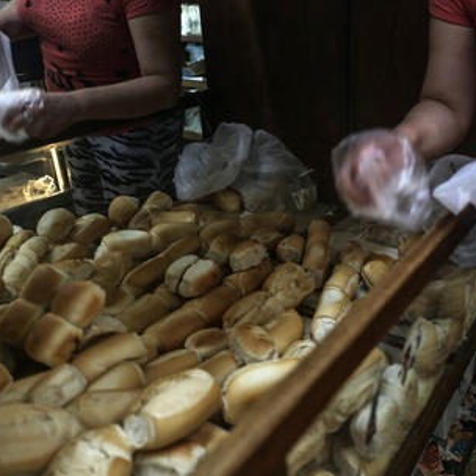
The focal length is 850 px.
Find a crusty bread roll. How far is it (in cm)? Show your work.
Position in the image: (173, 409)
Edges: (129, 436), (213, 381)
Size in the image = sqrt((213 - 129)^2 + (436 - 381)^2) = 100 px
Actual size ≈ 11.9 cm
Depth = focal length * actual size / size in the image = 850 * 11.9 / 100 = 101.2 cm
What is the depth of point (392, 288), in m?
0.942
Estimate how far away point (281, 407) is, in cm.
81.4
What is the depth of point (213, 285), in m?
1.360
